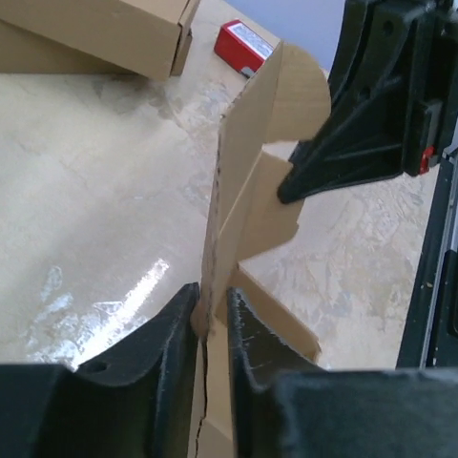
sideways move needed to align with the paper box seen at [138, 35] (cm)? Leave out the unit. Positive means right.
-8.0
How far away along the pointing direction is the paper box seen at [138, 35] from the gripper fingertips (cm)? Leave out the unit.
29.3
